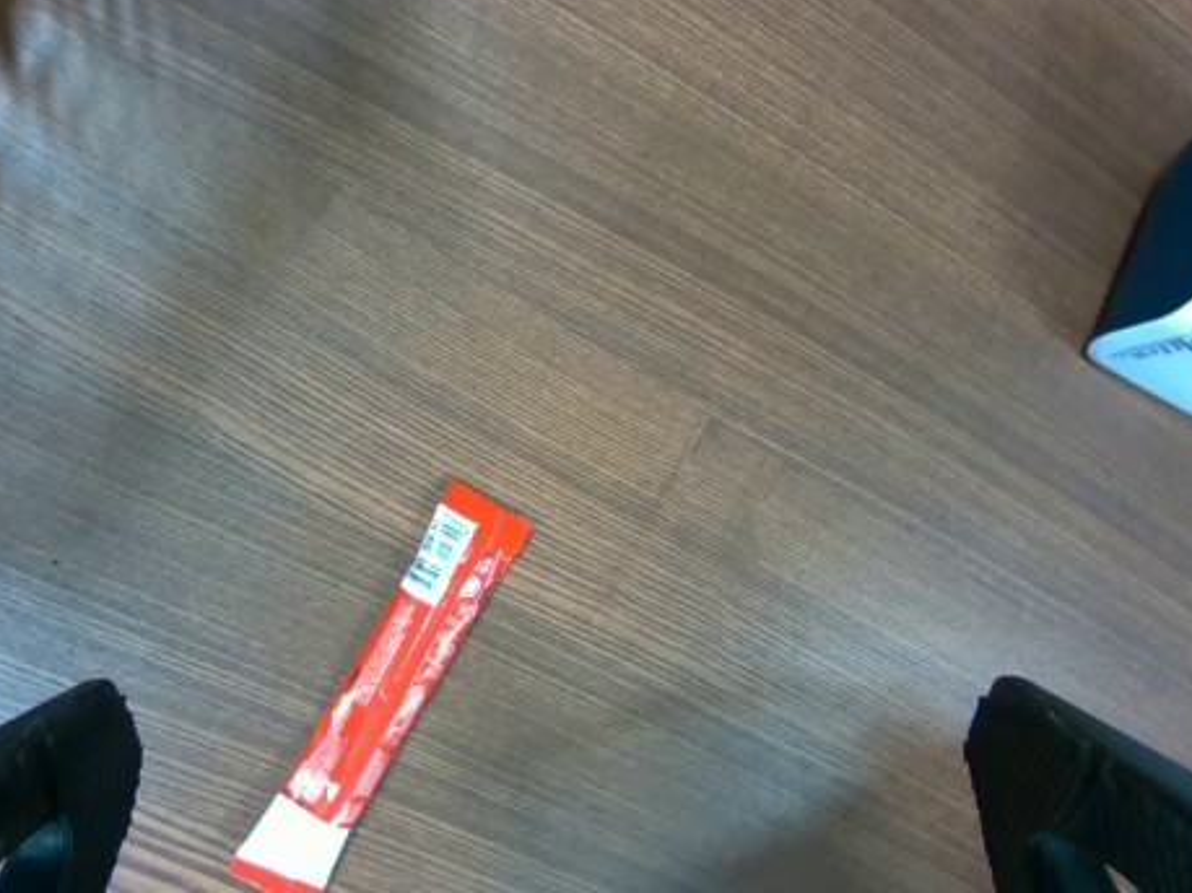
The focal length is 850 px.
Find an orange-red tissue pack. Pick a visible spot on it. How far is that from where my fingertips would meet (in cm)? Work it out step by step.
Where the fingertips would meet: at (548, 726), depth ≈ 9.5 cm
Orange-red tissue pack: at (479, 533), depth ≈ 31.4 cm
Forward = object depth - fingertip depth = 31.4 - 9.5 = 21.9 cm
Right of the fingertips ≈ -2.8 cm
Down from the fingertips ≈ 0.5 cm
Distance = sqrt(forward^2 + right^2 + down^2) = sqrt(21.9^2 + (-2.8)^2 + 0.5^2) = 22.1 cm
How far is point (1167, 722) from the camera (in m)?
0.384
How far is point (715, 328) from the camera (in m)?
0.335
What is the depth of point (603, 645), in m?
0.326
